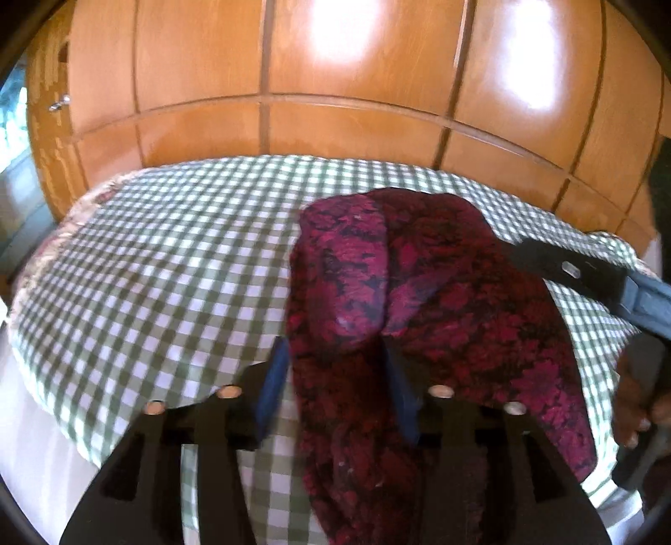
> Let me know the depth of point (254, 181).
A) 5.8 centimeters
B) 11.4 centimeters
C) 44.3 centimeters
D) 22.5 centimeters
C
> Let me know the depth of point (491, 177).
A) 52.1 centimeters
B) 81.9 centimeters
A
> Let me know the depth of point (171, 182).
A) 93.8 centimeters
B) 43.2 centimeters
B
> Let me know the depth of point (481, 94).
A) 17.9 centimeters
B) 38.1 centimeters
B
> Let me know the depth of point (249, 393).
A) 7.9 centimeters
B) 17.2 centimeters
A
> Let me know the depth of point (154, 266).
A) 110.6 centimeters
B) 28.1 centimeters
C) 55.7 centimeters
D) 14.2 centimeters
B
